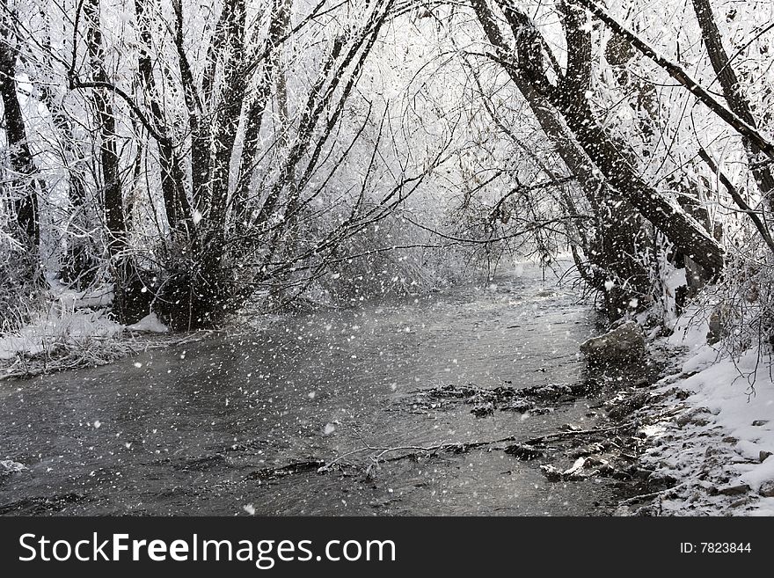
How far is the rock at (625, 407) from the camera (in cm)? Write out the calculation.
Edges: (606, 415), (649, 392)
Physical size ≈ 42.7 cm
Size in pixels = sqrt((649 - 606)^2 + (415 - 392)^2) = 49 px
Focal length ≈ 700 px
Depth = focal length * physical size / size in pixels = 700 * 42.7 / 49 = 610.0 cm
